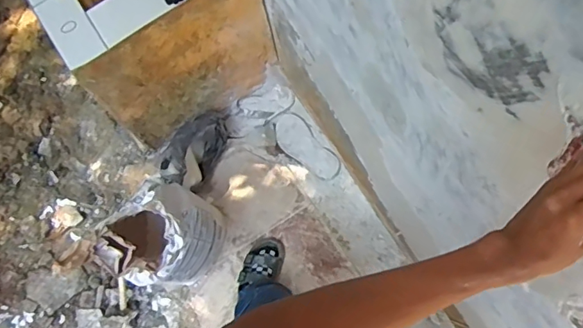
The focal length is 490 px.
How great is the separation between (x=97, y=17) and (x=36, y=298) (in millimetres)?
1150

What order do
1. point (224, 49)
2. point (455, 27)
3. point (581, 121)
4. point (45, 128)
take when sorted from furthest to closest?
point (45, 128), point (224, 49), point (455, 27), point (581, 121)

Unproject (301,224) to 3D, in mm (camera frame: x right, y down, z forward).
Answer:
(34, 197, 1605)

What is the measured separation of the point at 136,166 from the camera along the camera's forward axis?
1.759 m

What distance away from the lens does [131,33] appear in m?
1.185

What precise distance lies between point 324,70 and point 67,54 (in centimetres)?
61.8

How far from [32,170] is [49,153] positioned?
0.098m

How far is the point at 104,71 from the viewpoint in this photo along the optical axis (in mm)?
1241

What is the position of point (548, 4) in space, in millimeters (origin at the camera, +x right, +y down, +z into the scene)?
(223, -138, 412)

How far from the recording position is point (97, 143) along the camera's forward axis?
1867 millimetres

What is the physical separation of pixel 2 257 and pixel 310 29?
4.957 ft

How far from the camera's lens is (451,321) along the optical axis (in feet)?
4.757

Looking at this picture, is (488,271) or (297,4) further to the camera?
(297,4)

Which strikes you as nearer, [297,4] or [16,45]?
[297,4]

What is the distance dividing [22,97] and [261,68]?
0.995 metres

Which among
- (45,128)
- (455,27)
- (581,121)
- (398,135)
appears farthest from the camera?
(45,128)

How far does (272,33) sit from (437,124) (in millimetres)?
854

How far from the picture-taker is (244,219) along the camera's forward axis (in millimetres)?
1636

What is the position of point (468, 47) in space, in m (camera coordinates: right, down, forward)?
(0.209, -0.137, 0.566)

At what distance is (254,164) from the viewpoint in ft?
5.525

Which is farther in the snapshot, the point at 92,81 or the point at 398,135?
the point at 92,81

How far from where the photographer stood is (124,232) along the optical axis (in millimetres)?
1289

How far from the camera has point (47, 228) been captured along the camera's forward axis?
73.17 inches
